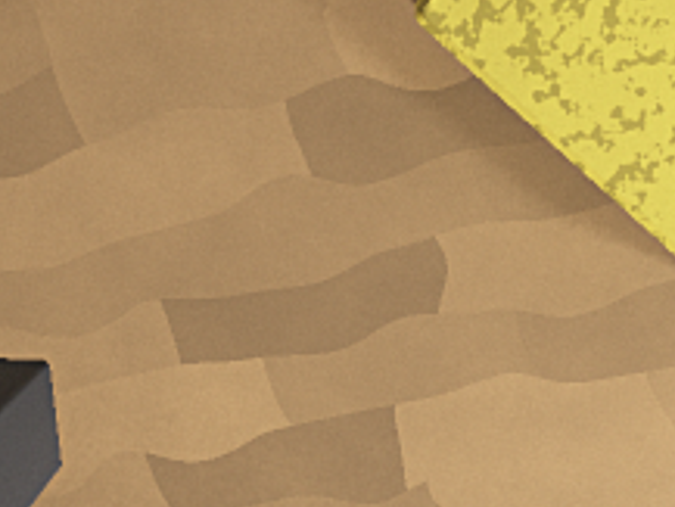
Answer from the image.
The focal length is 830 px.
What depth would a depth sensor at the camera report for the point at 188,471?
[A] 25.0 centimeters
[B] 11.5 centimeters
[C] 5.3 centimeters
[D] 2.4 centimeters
[A] 25.0 centimeters
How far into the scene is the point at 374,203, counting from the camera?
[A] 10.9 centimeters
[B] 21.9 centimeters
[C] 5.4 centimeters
[B] 21.9 centimeters
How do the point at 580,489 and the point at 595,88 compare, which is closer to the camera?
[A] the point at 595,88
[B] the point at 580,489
[A] the point at 595,88
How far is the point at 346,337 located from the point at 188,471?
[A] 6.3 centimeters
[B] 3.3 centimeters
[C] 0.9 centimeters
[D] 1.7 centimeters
[A] 6.3 centimeters
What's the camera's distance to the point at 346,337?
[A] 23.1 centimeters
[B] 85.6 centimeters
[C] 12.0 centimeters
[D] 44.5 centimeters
[A] 23.1 centimeters
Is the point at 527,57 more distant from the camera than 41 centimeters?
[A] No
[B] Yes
[A] No
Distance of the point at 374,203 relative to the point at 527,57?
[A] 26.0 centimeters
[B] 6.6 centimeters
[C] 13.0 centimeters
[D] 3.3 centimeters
[B] 6.6 centimeters
